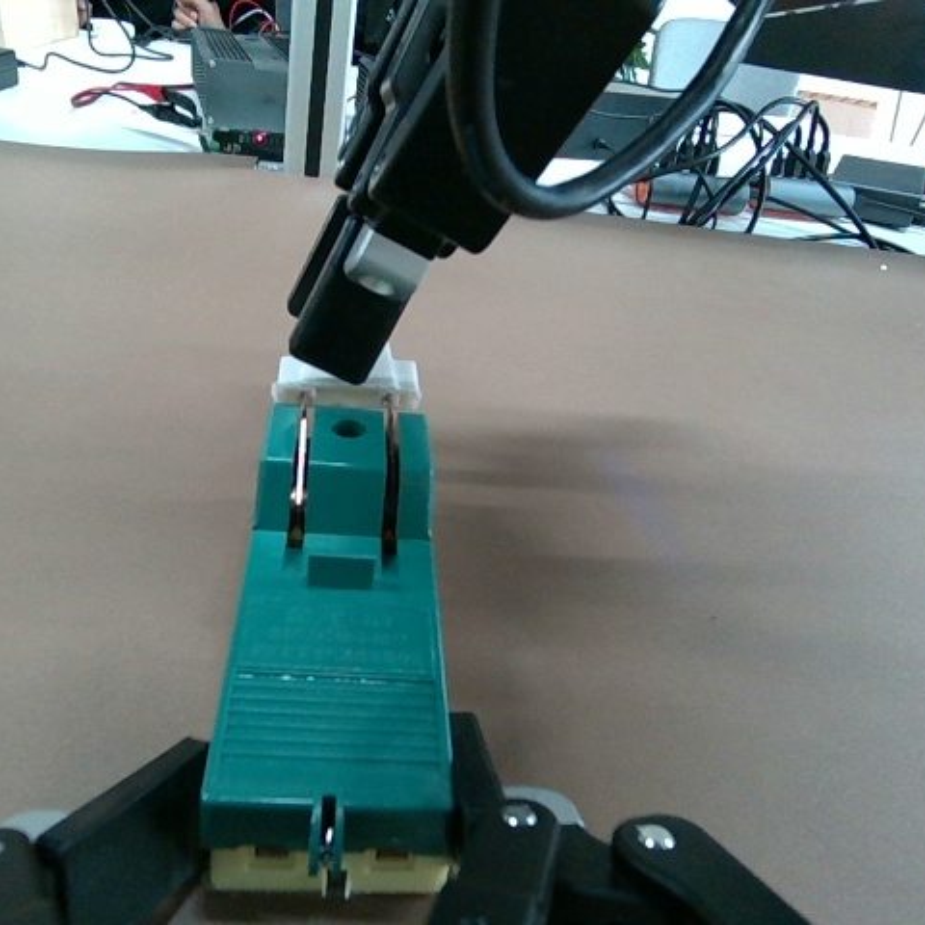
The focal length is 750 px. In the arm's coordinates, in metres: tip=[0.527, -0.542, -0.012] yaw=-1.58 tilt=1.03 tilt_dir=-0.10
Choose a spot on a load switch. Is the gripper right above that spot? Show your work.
Load switch: at (330, 634)
Spot straight below the gripper: (327, 753)
Error right in the image ≈ -0.002 m
Error up in the image ≈ 0.005 m
Image right, in the arm's axes = (cos(yaw), sin(yaw)) = (cos(-1.58), sin(-1.58)) = (-0.009, -1.000)
Image up, in the arm's axes = (-sin(yaw), cos(yaw)) = (1.000, -0.009)
Move = error right * image right + error up * image up = -0.002 * (-0.009, -1.000) + 0.005 * (1.000, -0.009) = (0.005, 0.002) m
Goal = tip + move = (0.527, -0.542) + (0.005, 0.002) = (0.532, -0.540) m
Length of the move = sqrt(0.005^2 + 0.002^2) = 0.005 m
Lined up (within 0.02 m)? 0.005 < 0.02, so yes
